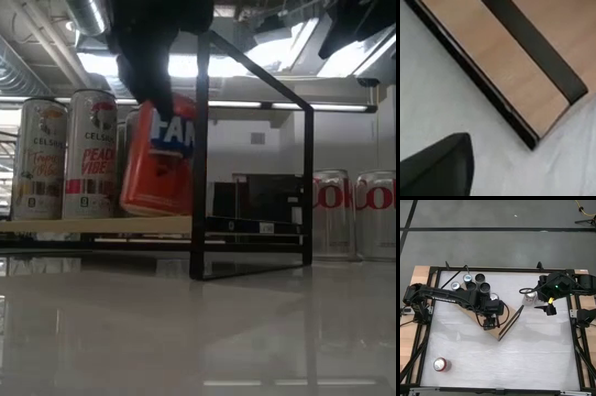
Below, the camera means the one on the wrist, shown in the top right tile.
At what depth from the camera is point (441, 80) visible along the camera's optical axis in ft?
1.228

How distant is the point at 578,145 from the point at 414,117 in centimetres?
13.6

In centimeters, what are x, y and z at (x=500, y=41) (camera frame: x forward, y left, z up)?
(33.6, -0.3, 4.3)

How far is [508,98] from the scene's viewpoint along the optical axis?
0.326m

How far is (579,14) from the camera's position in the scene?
0.344 meters

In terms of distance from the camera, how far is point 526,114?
0.322m

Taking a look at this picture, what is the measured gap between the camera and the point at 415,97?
0.370m

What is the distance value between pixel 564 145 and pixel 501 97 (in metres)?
0.074

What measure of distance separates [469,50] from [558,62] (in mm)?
148

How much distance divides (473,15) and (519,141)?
109 millimetres

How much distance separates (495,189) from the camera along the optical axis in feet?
1.154

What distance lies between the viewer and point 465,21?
0.340m

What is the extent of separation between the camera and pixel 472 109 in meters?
0.369

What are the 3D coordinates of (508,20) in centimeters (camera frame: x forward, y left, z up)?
(20.5, -0.5, 3.6)

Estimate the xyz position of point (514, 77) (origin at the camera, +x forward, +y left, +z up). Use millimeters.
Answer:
(330, -14, 16)

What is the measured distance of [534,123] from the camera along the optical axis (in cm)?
32.1
